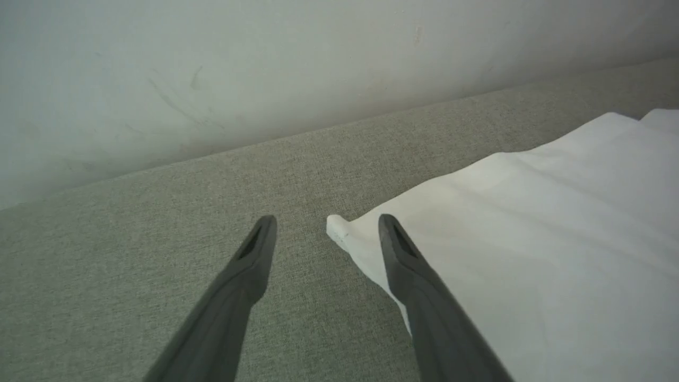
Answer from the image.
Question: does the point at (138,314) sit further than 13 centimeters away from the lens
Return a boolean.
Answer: True

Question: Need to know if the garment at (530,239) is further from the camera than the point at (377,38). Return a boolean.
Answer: False

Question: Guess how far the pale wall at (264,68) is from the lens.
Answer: 22.9 centimeters.

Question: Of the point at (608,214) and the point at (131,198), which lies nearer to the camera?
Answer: The point at (608,214).

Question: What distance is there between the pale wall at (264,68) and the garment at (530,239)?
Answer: 24.1 centimeters.

